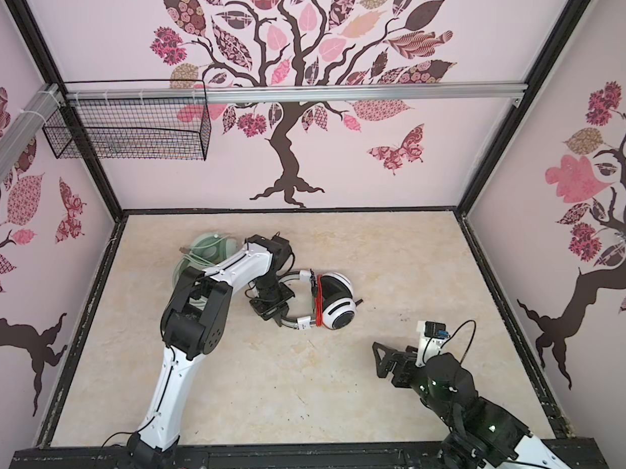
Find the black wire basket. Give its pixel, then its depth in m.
(180, 129), 0.810 m
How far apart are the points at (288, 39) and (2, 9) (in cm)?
60.2
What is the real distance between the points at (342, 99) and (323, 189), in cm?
32.4
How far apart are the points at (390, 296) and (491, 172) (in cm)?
51.2
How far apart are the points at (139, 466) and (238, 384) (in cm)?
27.6
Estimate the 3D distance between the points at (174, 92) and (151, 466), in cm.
83.5
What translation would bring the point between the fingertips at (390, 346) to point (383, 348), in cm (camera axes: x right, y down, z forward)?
-3.6, -1.4, -6.9
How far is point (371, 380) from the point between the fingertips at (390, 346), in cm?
12.0
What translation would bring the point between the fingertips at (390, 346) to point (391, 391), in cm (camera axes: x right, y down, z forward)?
1.7, 11.9, 4.2
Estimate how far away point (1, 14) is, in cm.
75.3
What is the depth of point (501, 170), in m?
1.10
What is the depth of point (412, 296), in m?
1.02
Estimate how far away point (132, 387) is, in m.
0.87
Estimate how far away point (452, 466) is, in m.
0.67
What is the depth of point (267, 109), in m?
1.00
